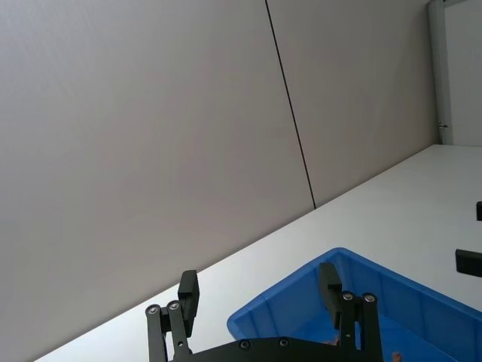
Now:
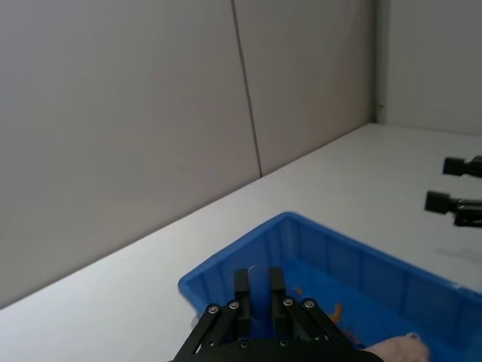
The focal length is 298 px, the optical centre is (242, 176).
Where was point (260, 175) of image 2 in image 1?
[314, 206]
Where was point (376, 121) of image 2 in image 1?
[442, 141]
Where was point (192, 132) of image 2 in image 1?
[242, 169]
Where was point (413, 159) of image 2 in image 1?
out of view
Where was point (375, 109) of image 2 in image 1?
[439, 130]
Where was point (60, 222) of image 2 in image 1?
[126, 258]
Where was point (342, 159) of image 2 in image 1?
[402, 186]
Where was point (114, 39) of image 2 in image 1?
[170, 93]
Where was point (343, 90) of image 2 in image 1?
[399, 113]
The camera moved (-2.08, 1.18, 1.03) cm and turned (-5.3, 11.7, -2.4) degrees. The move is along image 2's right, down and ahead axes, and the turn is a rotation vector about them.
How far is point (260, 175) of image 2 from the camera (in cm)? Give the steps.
Same point in image 1: (314, 206)
Lens distortion: small
Corrected for the turn = (314, 206) rotated by (5.3, -11.7, 2.4) degrees = (251, 179)
Parallax in x = 251 - 260 = -9 px, too small to triangulate
Depth ≈ 65.9 cm
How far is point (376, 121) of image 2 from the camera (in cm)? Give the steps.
Same point in image 1: (442, 141)
Lens distortion: small
Corrected for the turn = (442, 141) rotated by (5.3, -11.7, 2.4) degrees = (367, 124)
Parallax in x = 367 - 376 = -9 px, too small to triangulate
Depth ≈ 84.7 cm
